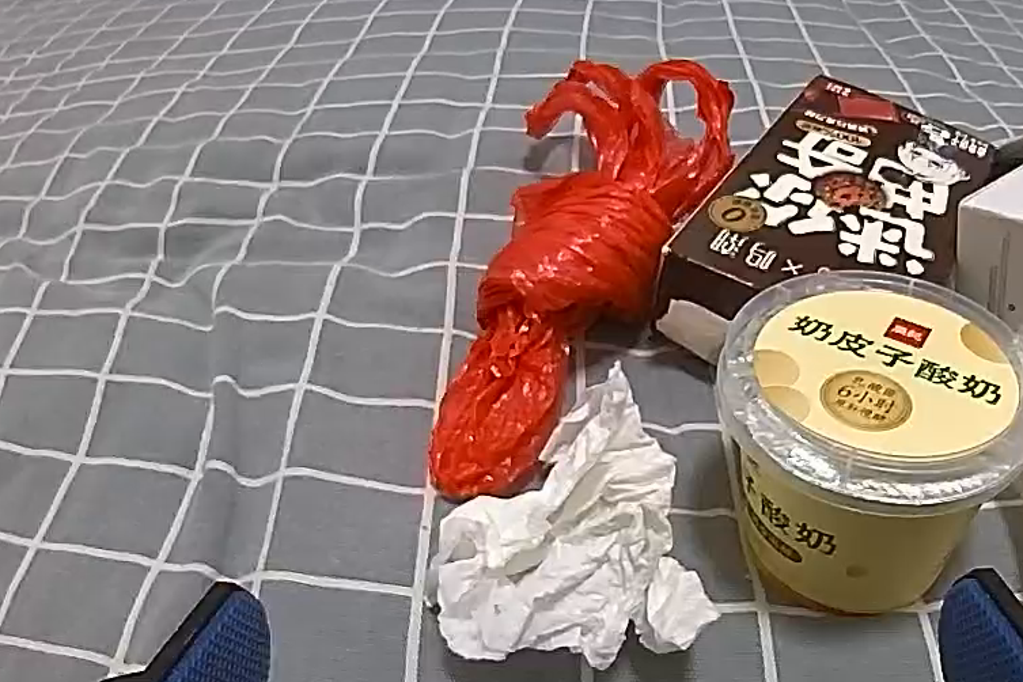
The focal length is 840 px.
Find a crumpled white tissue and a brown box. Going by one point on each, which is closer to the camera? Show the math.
Crumpled white tissue: at (564, 540), depth ≈ 21.5 cm
Brown box: at (819, 209), depth ≈ 29.3 cm
Compare the depths: 21.5 < 29.3
Answer: crumpled white tissue
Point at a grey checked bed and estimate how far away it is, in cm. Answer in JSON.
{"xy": [65, 311], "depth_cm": 30.2}
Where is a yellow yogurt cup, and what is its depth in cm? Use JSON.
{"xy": [874, 453], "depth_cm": 18.2}
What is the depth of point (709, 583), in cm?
23.5
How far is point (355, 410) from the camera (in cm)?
27.3
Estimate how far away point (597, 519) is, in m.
0.22
